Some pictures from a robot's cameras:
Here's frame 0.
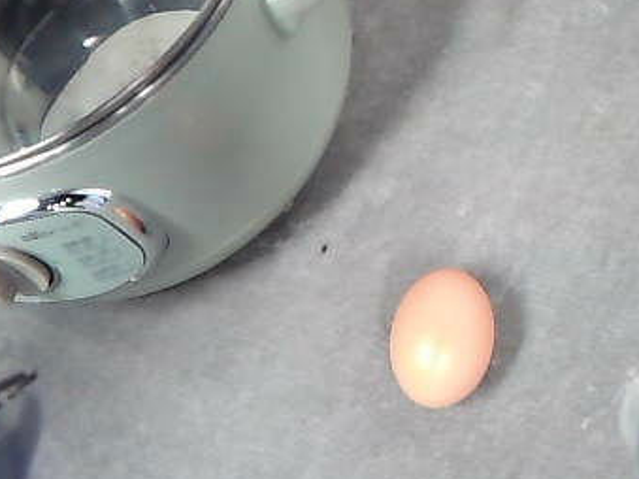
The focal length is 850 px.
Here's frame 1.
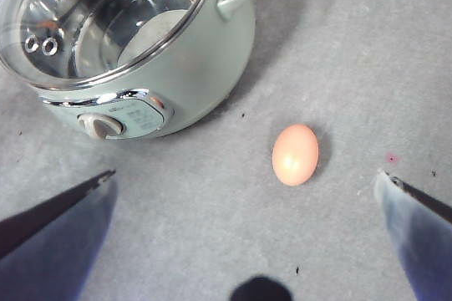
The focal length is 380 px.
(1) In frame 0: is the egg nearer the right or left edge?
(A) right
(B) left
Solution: A
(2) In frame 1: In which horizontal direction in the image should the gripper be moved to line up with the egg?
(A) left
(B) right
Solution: B
